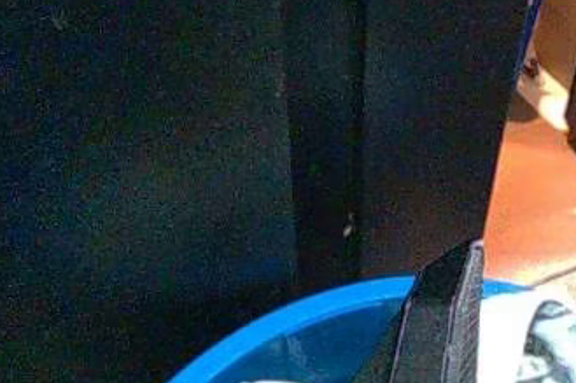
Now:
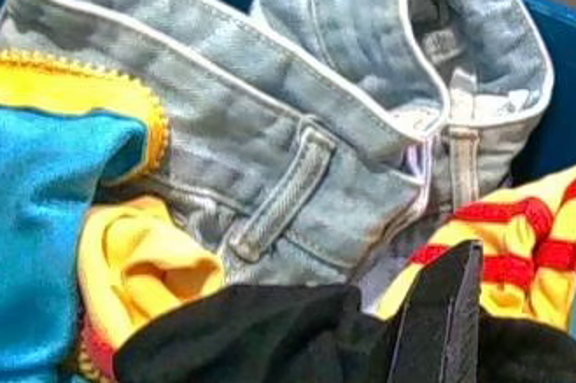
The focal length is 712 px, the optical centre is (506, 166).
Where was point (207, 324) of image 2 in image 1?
out of view
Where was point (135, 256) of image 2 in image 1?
out of view
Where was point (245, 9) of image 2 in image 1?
hidden
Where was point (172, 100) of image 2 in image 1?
out of view
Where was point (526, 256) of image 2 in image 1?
out of view
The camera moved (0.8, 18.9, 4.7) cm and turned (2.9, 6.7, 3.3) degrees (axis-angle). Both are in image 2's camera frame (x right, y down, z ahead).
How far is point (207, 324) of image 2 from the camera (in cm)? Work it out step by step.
Same point in image 1: out of view, so can't triangulate
Estimated depth ≈ 16.8 cm
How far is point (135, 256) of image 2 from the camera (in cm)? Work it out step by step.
Same point in image 1: out of view, so can't triangulate
Estimated depth ≈ 19.8 cm
